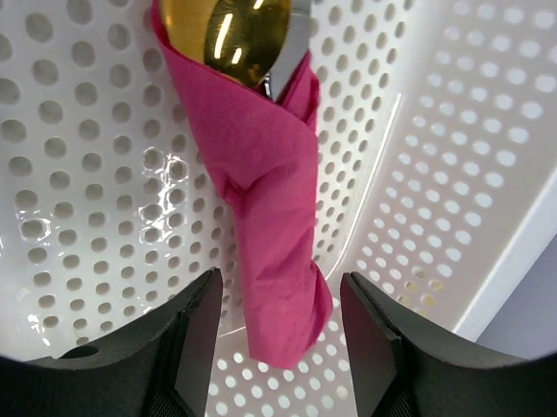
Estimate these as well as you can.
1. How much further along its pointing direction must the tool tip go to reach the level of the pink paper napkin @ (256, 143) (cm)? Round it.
4 cm
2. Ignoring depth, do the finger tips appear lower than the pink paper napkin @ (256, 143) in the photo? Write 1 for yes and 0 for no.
1
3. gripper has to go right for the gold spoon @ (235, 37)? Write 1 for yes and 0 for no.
0
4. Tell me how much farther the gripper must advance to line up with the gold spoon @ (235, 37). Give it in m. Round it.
0.05 m
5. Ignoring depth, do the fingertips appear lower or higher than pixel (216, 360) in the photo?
higher
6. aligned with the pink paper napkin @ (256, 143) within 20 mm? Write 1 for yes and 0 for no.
0
